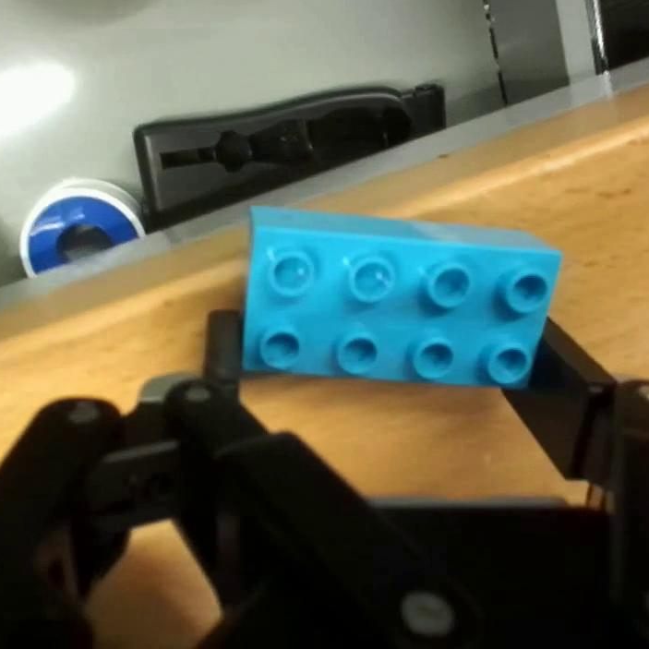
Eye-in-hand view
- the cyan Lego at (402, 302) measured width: 34mm
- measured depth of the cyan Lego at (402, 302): 141mm
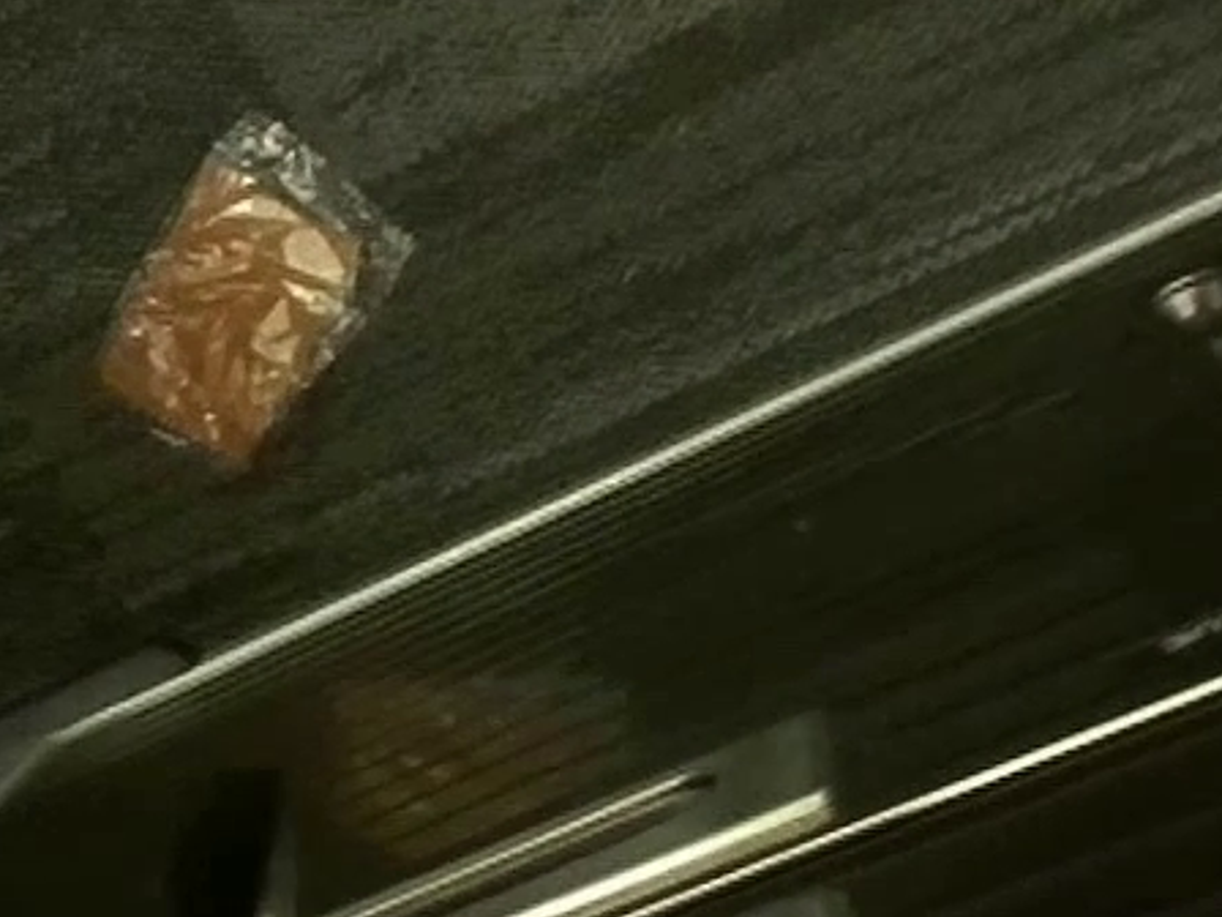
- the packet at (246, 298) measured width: 127mm
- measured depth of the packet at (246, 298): 1181mm
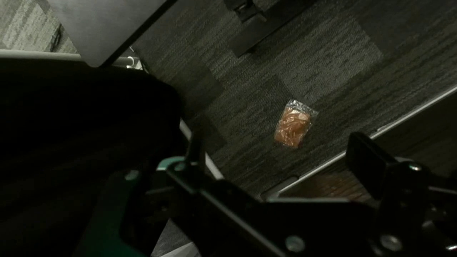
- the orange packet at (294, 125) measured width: 125mm
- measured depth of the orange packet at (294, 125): 1085mm
